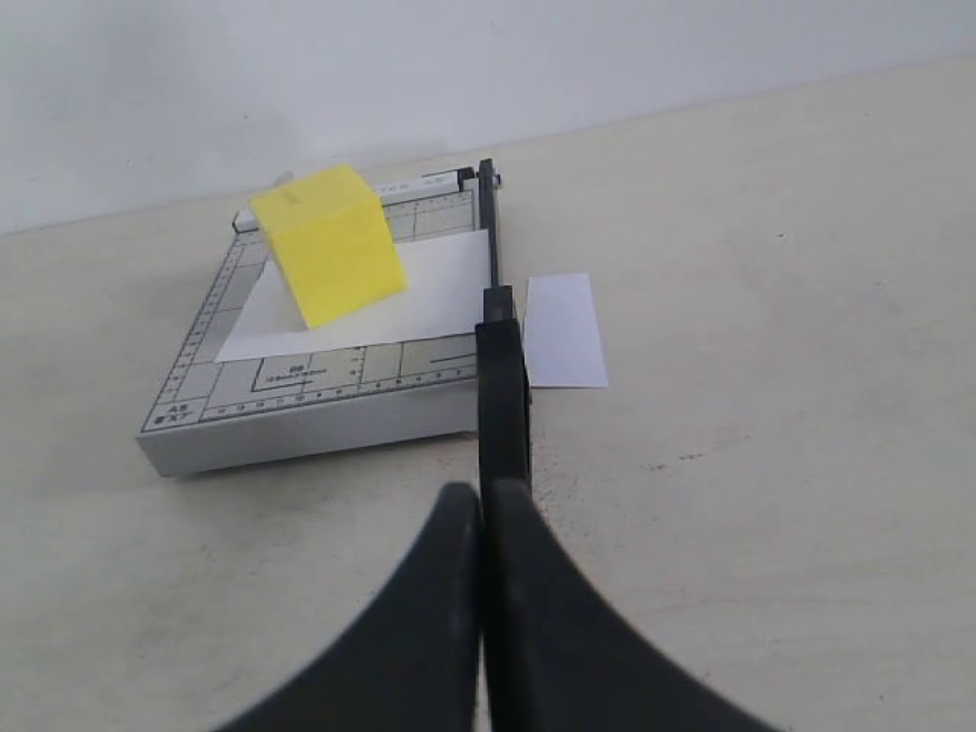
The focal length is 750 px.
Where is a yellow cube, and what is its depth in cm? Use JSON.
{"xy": [328, 246], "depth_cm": 39.5}
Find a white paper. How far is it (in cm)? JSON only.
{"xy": [429, 292], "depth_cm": 42.2}
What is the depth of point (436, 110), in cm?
64.0
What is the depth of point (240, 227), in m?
0.527
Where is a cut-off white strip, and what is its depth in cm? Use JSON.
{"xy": [563, 330], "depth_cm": 43.2}
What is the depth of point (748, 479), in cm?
32.4
